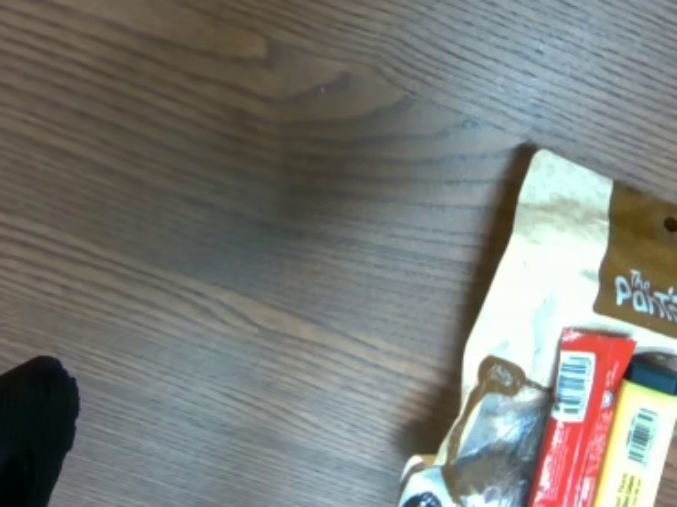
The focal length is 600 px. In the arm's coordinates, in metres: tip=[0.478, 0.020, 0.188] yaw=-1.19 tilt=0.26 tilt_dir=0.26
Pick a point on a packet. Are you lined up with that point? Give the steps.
Packet: pixel (623, 265)
Where the gripper would land: (362, 173)
Offset right in the picture ≈ 0.116 m
Offset up in the picture ≈ -0.036 m
Picture right, in the arm's axes = (cos(yaw), sin(yaw)) = (cos(-1.19), sin(-1.19)) = (0.372, -0.928)
Picture up, in the arm's axes = (-sin(yaw), cos(yaw)) = (0.928, 0.372)
Move = offset right * picture right + offset up * picture up = 0.116 * (0.372, -0.928) + (-0.036) * (0.928, 0.372) = (0.010, -0.121) m
Goal = tip + move = (0.478, 0.020) + (0.010, -0.121) = (0.488, -0.101) m
Length of the move = sqrt(0.010^2 + (-0.121)^2) = 0.121 m
Lined up (within 0.02 m)? 0.121 >= 0.02, so no
